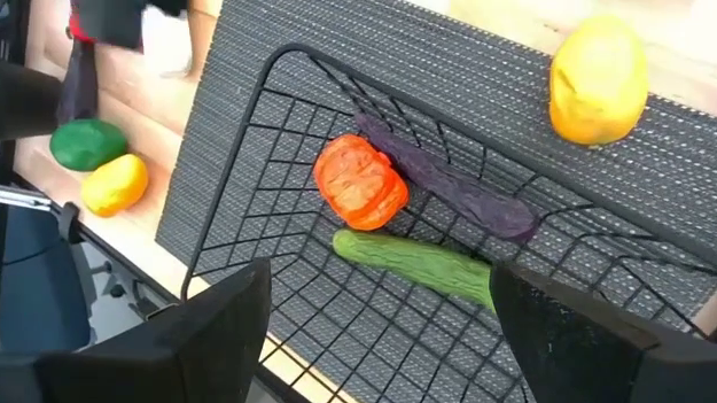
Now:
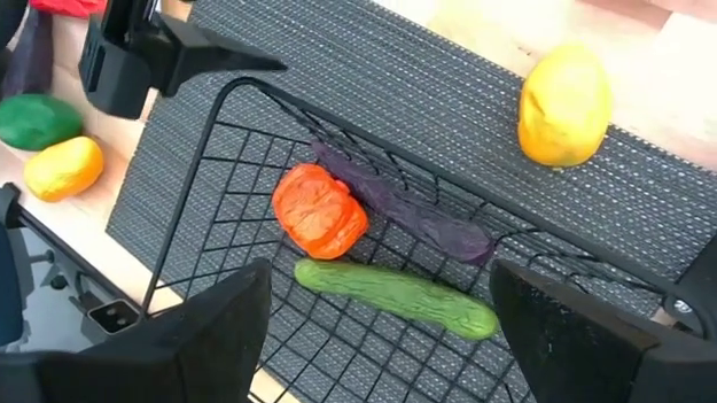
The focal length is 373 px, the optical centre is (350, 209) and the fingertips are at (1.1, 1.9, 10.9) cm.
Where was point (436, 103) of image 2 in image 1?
[462, 91]
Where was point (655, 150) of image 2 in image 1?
[705, 118]
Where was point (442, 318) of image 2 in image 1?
[479, 294]
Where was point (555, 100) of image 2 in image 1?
[586, 76]
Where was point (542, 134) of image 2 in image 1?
[575, 113]
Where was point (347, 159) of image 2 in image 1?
[389, 130]
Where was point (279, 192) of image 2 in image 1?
[321, 161]
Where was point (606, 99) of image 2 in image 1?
[643, 69]
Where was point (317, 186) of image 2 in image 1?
[359, 157]
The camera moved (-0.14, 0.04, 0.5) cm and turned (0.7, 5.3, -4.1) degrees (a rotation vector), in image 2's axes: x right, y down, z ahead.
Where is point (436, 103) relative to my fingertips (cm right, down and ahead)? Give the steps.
In image 1: (462, 91)
Lens distortion: small
Without the rotation = (462, 91) rotated by (-0.7, -5.3, 4.1) degrees = (433, 106)
Shift in x = 433 - 436 = -3 px, too small to triangulate
Estimated depth ≈ 30.6 cm
Right of the camera = (x - centre x) * depth / focal length = (436 - 350) * 30.6 / 373 = 7.1 cm
Down from the camera = (y - centre y) * depth / focal length = (103 - 209) * 30.6 / 373 = -8.7 cm
From the fingertips = (right, down, depth) - fingertips = (7.1, -8.7, 30.6) - (1.1, 1.9, 10.9) = (6.0, -10.6, 19.7) cm
If I closed now, would that point be between the fingertips? no
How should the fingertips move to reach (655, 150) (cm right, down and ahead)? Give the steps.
In image 1: (705, 118)
Lens distortion: small
Without the rotation = (705, 118) rotated by (-0.7, -5.3, 4.1) degrees = (649, 152)
Shift in x = 649 - 655 = -6 px, too small to triangulate
Estimated depth ≈ 25.9 cm
Right of the camera ≈ 21.5 cm
Down from the camera ≈ -4.1 cm
From the fingertips = (right, down, depth) - fingertips = (21.5, -4.1, 25.9) - (1.1, 1.9, 10.9) = (20.4, -6.0, 15.0) cm
If I closed now, would that point be between the fingertips? no
